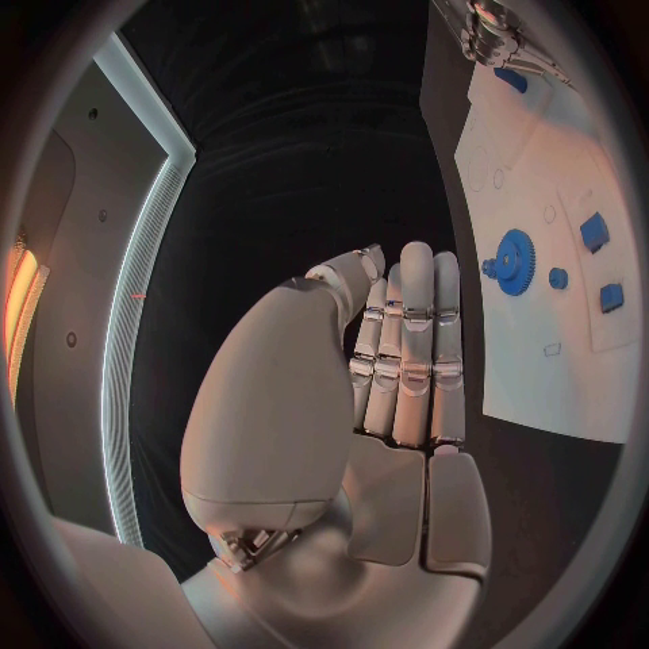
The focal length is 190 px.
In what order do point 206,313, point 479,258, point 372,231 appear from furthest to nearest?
point 206,313
point 372,231
point 479,258

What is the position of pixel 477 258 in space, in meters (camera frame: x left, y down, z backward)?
(-0.240, -0.084, -0.227)

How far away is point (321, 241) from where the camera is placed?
2.309ft

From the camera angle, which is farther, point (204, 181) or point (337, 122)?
point (204, 181)

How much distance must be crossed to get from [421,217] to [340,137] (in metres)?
0.531

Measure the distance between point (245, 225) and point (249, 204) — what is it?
101mm

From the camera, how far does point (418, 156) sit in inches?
25.19

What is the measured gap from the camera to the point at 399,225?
635 mm

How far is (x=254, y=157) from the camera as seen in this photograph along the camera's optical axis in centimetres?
87.5

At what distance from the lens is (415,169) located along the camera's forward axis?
63.9cm

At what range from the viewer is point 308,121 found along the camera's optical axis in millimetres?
803

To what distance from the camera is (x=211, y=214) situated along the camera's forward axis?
0.910 metres

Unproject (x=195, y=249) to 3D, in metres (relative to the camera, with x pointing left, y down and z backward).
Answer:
(0.798, -0.365, -0.911)

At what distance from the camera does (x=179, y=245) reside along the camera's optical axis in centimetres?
97.3

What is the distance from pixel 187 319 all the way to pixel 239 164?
817mm

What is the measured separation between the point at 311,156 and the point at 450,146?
0.718 metres

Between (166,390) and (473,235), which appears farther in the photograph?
(166,390)

